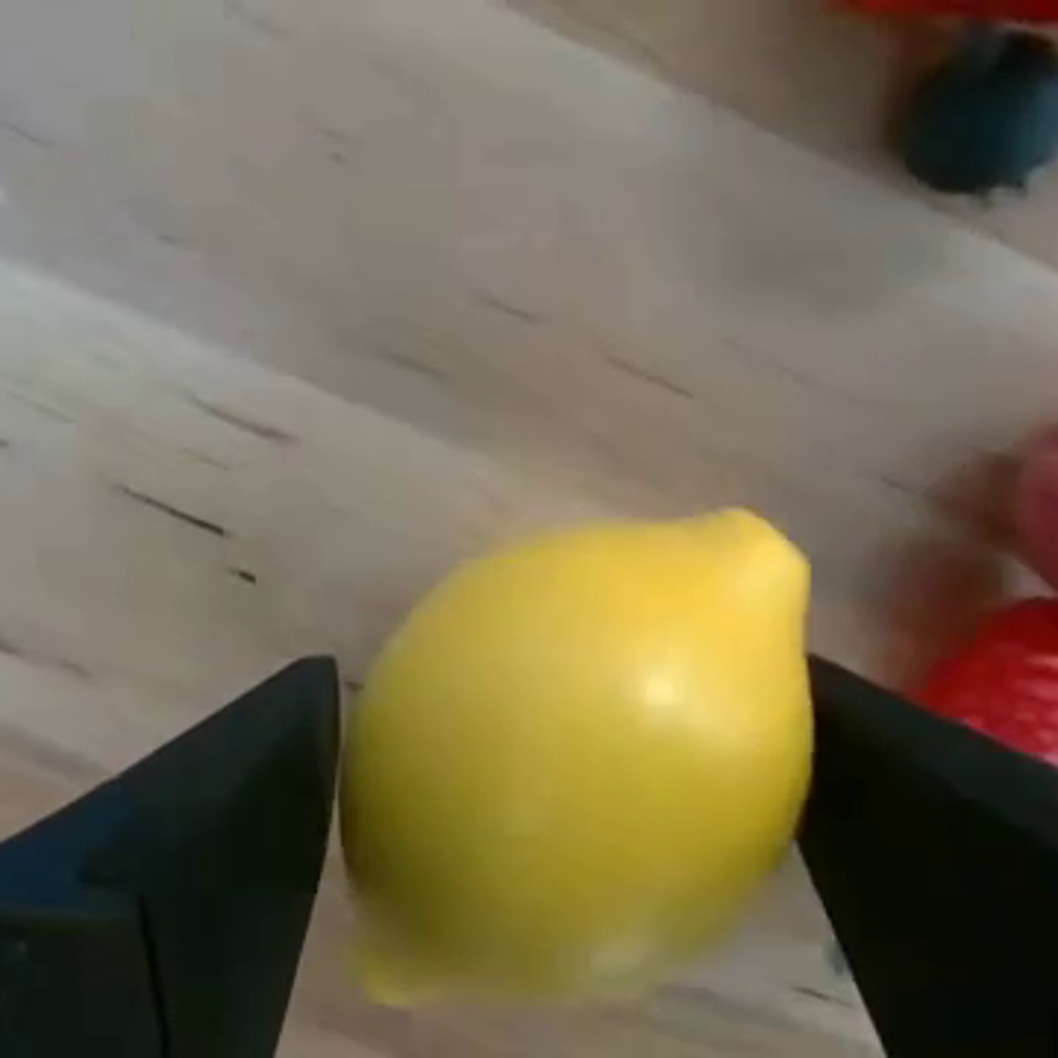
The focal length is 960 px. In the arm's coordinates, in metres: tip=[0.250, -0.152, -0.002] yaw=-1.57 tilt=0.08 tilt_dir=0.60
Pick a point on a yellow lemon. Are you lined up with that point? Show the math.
Yellow lemon: pixel (580, 747)
Going straight down, the gripper lands at: (568, 697)
Error right in the picture ≈ 0.000 m
Error up in the picture ≈ 0.010 m (measured in the arm's xy plane; from this camera angle, the point appears below the landing spot)
Picture right, in the arm's axes = (cos(yaw), sin(yaw)) = (cos(-1.57), sin(-1.57)) = (0.001, -1.000)
Picture up, in the arm's axes = (-sin(yaw), cos(yaw)) = (1.000, 0.001)
Move = error right × picture right + error up × picture up = 0.000 × (0.001, -1.000) + 0.010 × (1.000, 0.001) = (0.010, 0.000) m
New position = tip + move = (0.250, -0.152) + (0.010, 0.000) = (0.260, -0.152) m
Length of the move = √(0.010² + 0.000²) = 0.010 m
Lined up (within 0.02 m)? 0.010 < 0.02, so yes
